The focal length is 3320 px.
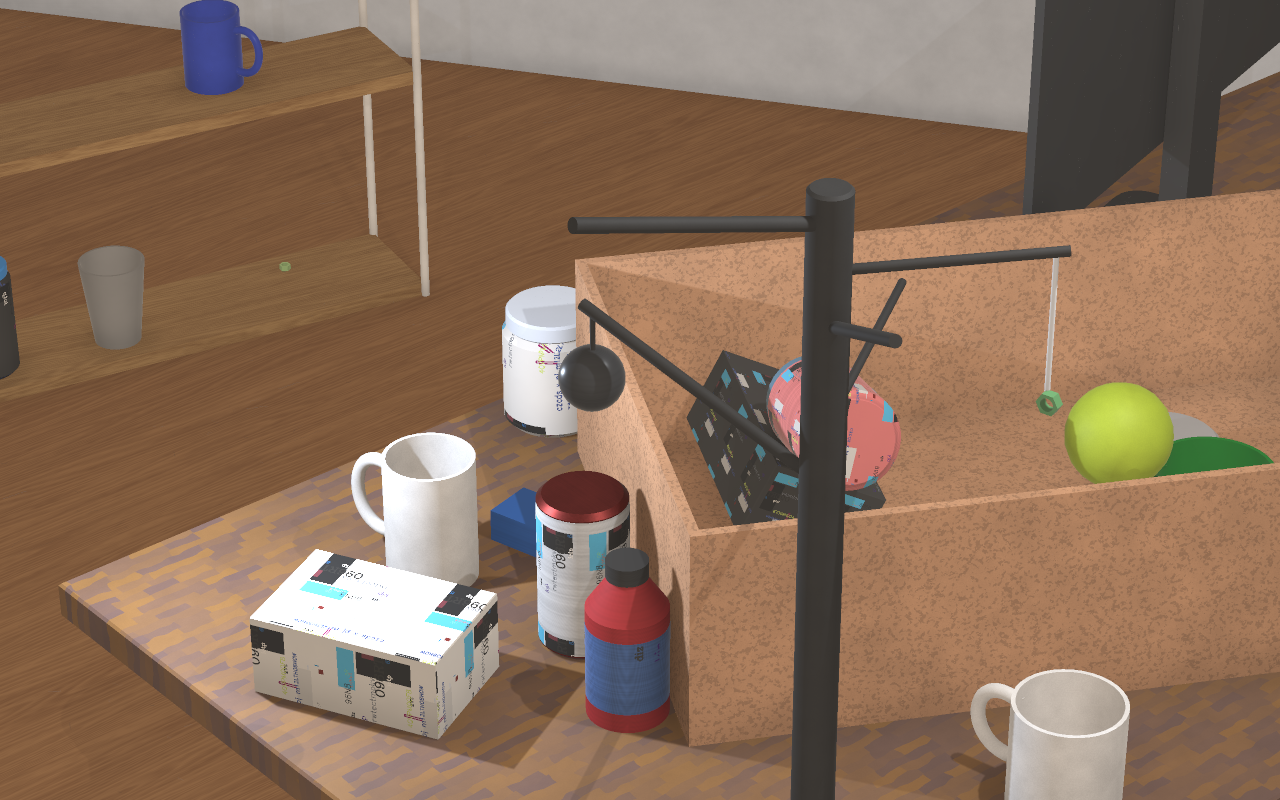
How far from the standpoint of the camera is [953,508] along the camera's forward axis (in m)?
2.214

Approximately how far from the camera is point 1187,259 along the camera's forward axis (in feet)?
8.615

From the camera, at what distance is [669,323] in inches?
100.65

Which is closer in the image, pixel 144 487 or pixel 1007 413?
pixel 1007 413

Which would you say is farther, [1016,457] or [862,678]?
[1016,457]

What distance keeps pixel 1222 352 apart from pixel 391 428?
5.077 ft

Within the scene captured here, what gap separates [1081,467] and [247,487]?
1.735m

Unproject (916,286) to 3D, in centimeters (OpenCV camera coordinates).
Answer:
(21.6, -8.8, 258.6)

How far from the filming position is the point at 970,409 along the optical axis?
2654mm

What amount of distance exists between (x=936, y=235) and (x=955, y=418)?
16.2 centimetres

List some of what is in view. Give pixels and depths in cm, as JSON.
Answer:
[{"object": "bottle", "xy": [627, 646], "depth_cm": 224.5}, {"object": "can", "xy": [575, 551], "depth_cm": 230.8}]

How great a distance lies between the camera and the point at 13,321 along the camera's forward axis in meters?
4.070

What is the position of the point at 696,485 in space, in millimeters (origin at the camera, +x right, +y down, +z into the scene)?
(44, 66, 2556)

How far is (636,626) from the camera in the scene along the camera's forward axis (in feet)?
7.346

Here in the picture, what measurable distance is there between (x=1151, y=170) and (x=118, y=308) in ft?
5.109

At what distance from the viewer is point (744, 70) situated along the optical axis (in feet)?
15.769

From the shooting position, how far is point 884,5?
184.78 inches

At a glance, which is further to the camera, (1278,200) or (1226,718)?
(1278,200)
